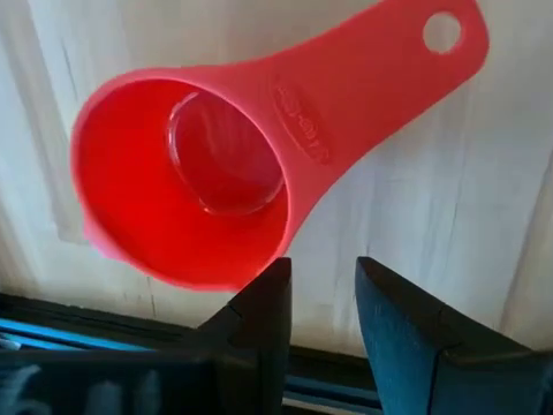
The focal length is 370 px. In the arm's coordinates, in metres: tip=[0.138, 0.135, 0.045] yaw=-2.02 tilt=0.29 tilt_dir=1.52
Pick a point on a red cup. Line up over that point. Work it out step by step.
Red cup: at (194, 178)
Where the gripper would land: (355, 194)
Offset right in the image ≈ -0.072 m
Offset up in the image ≈ 0.004 m
Image right, in the arm's axes = (cos(yaw), sin(yaw)) = (cos(-2.02), sin(-2.02)) = (-0.434, -0.901)
Image up, in the arm's axes = (-sin(yaw), cos(yaw)) = (0.901, -0.434)
Move = offset right × image right + offset up × image up = -0.072 × (-0.434, -0.901) + 0.004 × (0.901, -0.434) = (0.035, 0.063) m
Goal = tip + move = (0.138, 0.135) + (0.035, 0.063) = (0.173, 0.198) m
Distance to move = √(0.035² + 0.063²) = 0.072 m
Lined up already (within 0.02 m)? 0.072 ≥ 0.02, so no
